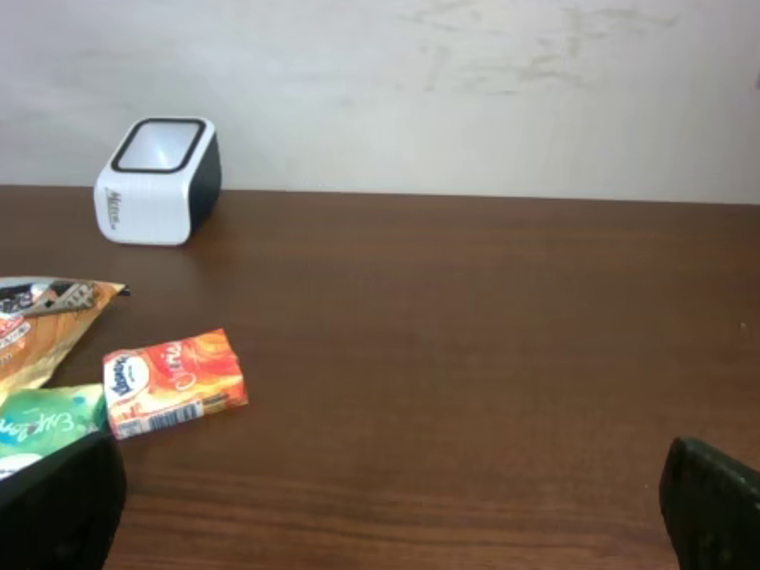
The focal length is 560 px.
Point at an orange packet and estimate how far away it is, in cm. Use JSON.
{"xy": [173, 382], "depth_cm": 32.0}
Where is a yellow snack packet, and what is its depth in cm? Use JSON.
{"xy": [5, 324], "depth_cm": 32.3}
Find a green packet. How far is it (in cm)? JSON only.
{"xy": [47, 416], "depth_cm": 29.1}
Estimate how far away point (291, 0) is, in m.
0.54
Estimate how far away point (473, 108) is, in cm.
58.3
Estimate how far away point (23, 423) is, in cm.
28.6
